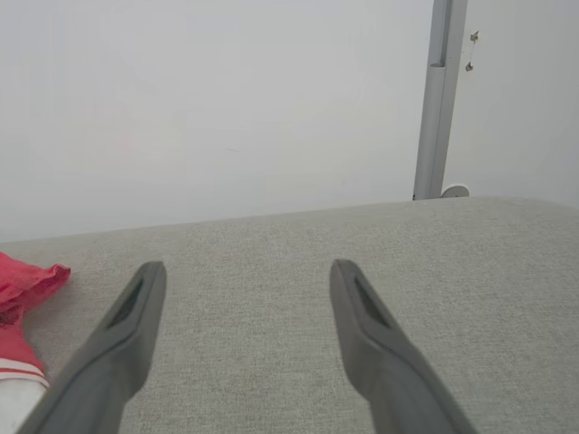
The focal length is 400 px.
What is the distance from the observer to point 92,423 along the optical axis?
0.065 m

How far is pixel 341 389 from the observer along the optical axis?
0.795ft

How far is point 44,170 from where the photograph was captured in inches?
20.88

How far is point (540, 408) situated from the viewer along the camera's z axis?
23.5 cm

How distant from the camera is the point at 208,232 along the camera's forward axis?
0.400 m

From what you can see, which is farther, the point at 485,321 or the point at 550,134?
the point at 550,134

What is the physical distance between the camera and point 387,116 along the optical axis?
559mm

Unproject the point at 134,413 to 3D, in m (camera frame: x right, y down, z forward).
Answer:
(-0.089, 0.113, 0.227)

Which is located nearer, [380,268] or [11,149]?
[380,268]

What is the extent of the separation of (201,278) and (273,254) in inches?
2.66

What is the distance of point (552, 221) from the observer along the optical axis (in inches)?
16.15

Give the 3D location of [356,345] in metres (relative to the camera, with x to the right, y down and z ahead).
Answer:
(0.013, 0.026, 0.086)

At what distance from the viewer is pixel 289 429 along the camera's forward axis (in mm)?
221

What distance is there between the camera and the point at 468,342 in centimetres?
27.2

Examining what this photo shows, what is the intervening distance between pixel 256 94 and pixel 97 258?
28.7cm

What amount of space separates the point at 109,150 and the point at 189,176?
11.6cm

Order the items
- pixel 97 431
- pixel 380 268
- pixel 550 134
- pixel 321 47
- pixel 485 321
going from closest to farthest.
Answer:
pixel 97 431, pixel 485 321, pixel 380 268, pixel 321 47, pixel 550 134

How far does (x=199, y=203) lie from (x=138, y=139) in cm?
12.6

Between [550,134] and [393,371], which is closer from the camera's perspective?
[393,371]

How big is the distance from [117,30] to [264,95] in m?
0.197

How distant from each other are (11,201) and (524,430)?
631 mm

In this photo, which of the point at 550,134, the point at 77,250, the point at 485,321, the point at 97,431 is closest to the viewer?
the point at 97,431

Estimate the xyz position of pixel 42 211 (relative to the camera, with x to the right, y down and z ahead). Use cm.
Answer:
(-36.5, -0.7, 56.1)
